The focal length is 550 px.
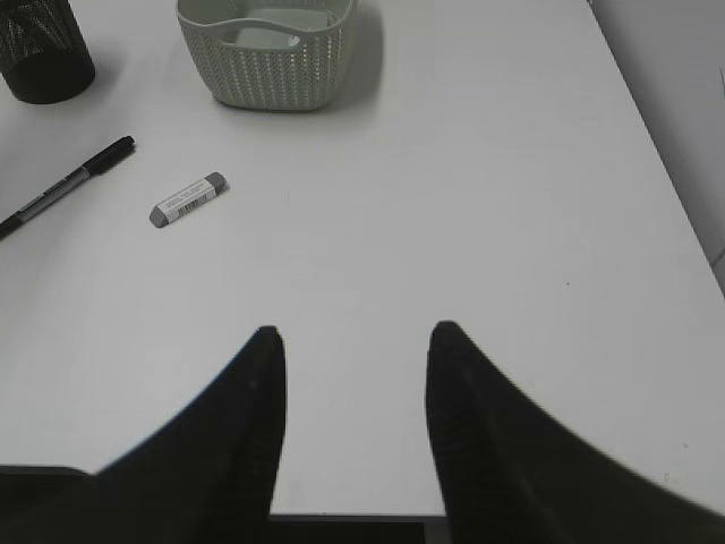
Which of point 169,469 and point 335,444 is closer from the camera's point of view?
point 169,469

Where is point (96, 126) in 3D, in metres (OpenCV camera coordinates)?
(-0.240, -0.112, 0.502)

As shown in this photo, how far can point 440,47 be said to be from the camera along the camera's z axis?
1.952 ft

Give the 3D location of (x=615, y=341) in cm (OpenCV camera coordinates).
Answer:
(17.2, 6.2, 38.3)

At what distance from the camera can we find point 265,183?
18.37 inches

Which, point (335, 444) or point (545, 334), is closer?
point (335, 444)

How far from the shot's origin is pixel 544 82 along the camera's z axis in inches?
22.13

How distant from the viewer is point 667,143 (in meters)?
0.523

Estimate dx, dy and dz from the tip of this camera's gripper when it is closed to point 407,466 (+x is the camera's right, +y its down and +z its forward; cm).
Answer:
(2.6, 10.1, 20.7)

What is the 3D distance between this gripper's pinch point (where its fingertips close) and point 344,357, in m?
0.253

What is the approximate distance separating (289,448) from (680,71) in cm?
47.2

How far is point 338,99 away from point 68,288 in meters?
0.289

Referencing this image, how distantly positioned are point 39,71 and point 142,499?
54.2 centimetres

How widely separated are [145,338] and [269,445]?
30.3cm

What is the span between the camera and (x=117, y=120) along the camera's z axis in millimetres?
508

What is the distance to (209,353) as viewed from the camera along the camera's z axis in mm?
369

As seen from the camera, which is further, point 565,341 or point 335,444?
point 565,341

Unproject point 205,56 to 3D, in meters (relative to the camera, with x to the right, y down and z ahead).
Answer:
(-0.135, -0.165, 0.473)

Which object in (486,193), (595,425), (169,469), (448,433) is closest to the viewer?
(169,469)

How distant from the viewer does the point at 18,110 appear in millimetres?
512

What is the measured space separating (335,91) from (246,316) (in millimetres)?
243

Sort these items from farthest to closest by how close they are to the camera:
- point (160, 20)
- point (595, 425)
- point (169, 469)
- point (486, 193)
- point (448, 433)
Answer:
point (160, 20) → point (486, 193) → point (595, 425) → point (448, 433) → point (169, 469)

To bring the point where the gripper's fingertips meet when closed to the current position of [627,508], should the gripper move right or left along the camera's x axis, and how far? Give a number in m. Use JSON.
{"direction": "right", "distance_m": 0.029}

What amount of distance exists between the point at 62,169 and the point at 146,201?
83mm

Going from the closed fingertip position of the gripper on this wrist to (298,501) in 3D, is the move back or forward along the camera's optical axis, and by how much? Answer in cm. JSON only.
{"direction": "forward", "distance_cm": 19.4}

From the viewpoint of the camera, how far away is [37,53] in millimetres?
487

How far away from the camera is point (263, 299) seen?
0.395 metres
